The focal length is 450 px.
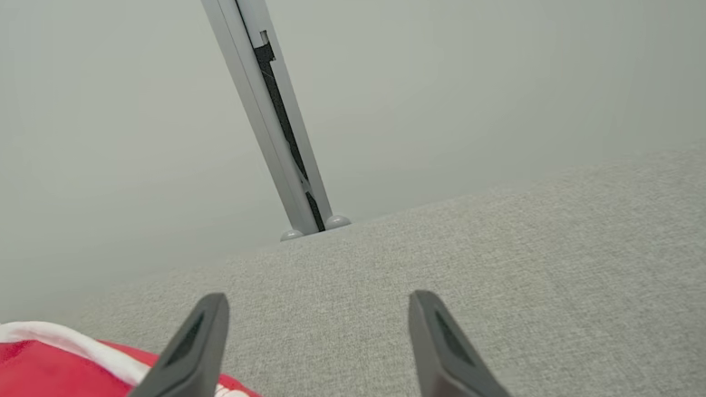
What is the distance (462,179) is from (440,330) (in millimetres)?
586

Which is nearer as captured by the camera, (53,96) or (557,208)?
(557,208)

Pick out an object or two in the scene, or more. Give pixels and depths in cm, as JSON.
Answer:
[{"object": "grey metal post", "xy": [263, 84], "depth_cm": 59.8}]

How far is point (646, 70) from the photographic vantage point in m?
0.605

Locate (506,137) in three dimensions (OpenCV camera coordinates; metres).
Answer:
(0.202, -0.079, 0.636)

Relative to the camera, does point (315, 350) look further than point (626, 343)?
Yes

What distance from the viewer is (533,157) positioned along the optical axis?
25.54 inches

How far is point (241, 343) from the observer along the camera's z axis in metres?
0.240

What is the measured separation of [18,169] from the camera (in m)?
0.604

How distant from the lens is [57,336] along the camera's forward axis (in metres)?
0.233

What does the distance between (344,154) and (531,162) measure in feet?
0.844

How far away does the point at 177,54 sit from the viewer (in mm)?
567

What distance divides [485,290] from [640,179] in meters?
0.160

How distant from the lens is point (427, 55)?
0.591m

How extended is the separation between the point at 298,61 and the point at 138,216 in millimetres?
323

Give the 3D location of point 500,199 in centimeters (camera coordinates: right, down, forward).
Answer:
(10.8, 0.2, 34.4)

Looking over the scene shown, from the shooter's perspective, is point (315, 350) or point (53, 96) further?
point (53, 96)

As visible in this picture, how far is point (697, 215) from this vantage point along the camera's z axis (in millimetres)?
259
